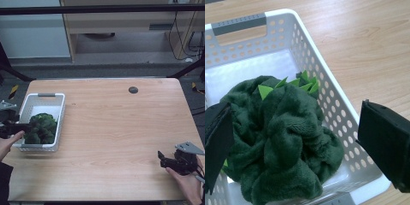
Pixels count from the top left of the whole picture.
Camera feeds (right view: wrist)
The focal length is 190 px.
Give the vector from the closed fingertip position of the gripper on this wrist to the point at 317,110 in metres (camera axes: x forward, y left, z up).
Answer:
(0.137, -0.021, -0.003)

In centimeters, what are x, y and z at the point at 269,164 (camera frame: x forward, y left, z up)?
(16.2, 3.4, -5.5)

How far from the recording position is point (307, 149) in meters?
0.215

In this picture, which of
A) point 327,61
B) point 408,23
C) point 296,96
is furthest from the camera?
point 408,23

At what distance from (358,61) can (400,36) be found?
4.56 inches

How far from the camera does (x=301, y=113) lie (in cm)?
17.6

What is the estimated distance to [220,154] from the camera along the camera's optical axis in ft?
0.252

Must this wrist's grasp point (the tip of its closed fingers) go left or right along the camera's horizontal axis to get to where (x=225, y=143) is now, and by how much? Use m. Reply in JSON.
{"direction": "left", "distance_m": 0.029}

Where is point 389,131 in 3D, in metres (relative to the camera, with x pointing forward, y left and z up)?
(0.083, -0.033, -0.012)

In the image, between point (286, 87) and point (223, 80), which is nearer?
point (286, 87)

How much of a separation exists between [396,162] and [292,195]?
0.114 metres

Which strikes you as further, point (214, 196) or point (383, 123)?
point (214, 196)

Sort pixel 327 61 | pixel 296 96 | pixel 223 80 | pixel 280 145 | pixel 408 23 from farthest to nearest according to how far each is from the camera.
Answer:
pixel 408 23, pixel 327 61, pixel 223 80, pixel 296 96, pixel 280 145

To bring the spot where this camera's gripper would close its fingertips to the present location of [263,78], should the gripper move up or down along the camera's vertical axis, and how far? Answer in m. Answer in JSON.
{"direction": "up", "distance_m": 0.039}

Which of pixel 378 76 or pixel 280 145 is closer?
pixel 280 145

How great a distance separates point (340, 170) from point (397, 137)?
18.6 cm

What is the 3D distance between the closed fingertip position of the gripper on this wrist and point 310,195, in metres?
0.091

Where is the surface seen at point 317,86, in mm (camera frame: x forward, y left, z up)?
(259, -12, 22)

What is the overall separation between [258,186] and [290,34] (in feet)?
0.772

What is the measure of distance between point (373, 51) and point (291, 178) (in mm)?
295

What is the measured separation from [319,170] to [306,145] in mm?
39

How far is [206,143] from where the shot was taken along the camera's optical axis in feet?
0.209

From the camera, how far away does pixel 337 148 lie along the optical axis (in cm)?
23.1

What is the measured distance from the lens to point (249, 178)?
0.197 metres

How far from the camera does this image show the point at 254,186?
17.4 centimetres

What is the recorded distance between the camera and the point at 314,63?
25.6 centimetres

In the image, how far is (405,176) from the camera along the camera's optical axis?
0.077m
